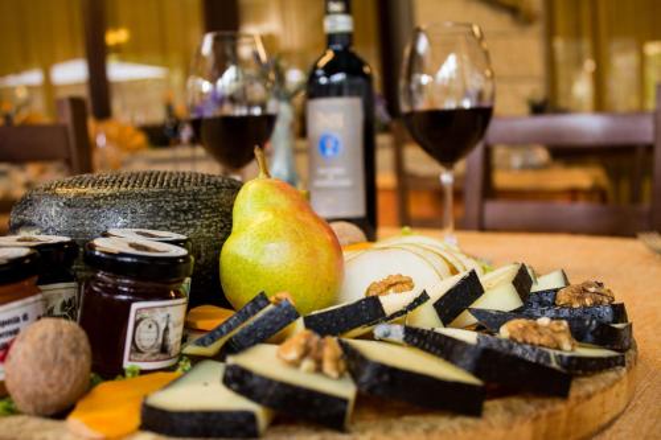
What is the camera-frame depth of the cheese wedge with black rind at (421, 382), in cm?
41.4
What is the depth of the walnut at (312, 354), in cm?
42.5
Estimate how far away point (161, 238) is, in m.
0.572
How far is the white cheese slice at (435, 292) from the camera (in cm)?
56.1
